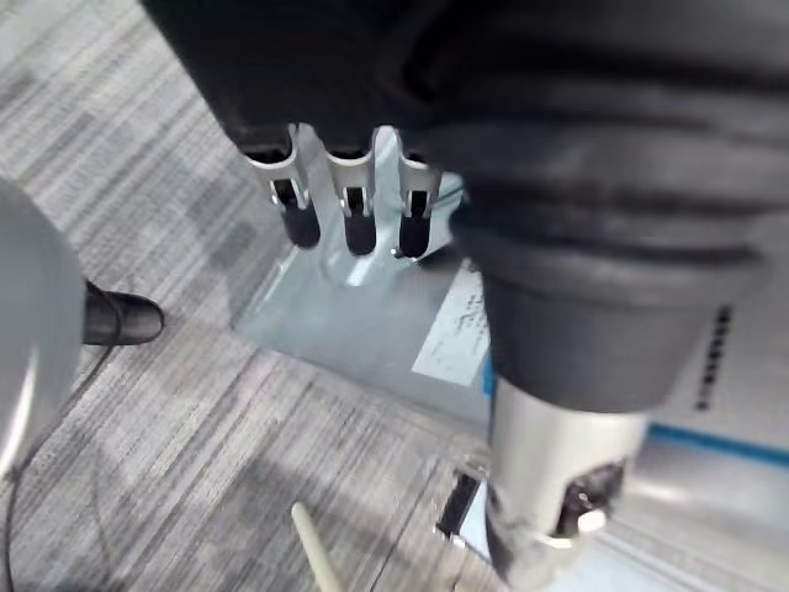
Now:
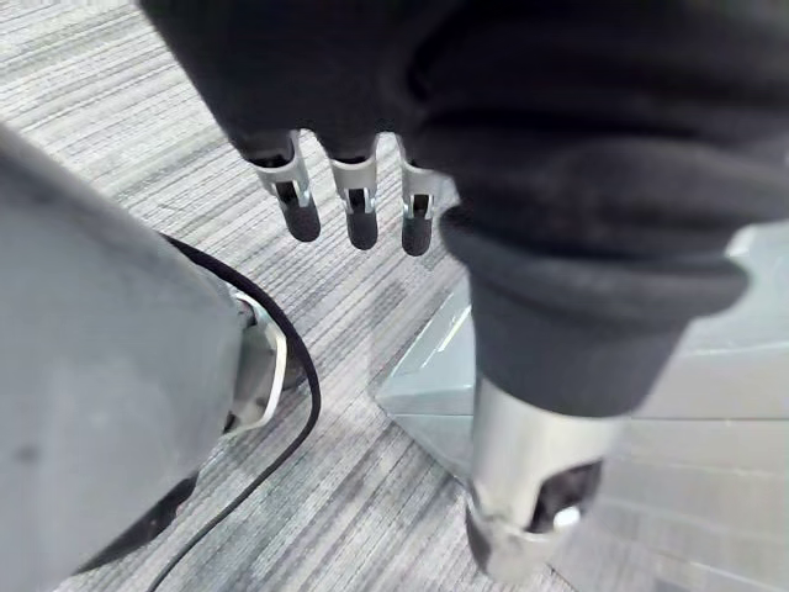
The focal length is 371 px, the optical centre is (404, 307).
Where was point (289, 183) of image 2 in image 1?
on the gripper
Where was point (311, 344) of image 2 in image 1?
[167, 294]
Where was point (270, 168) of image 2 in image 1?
on the gripper
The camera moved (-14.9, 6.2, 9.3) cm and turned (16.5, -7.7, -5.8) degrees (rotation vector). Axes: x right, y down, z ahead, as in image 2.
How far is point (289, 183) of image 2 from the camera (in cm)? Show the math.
Same point in image 1: it moves with the camera, so can't triangulate
Estimated depth ≈ 13.6 cm
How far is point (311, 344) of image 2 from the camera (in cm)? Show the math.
Same point in image 1: (167, 294)
Lens distortion: small
Corrected for the turn = (167, 294) rotated by (-16.5, 7.7, 5.8) degrees = (225, 379)
Shift in x = 225 - 311 = -86 px
Pixels from centre = 225 - 404 = -179 px
Depth = (focal length * move right - pixels from centre * move ahead) / shift = (371 * (-14.9) - (-179) * 9.3) / (-86) = (-5527.9 - (-1664.7)) / (-86) = -3863.2 / (-86) = 44.9 cm
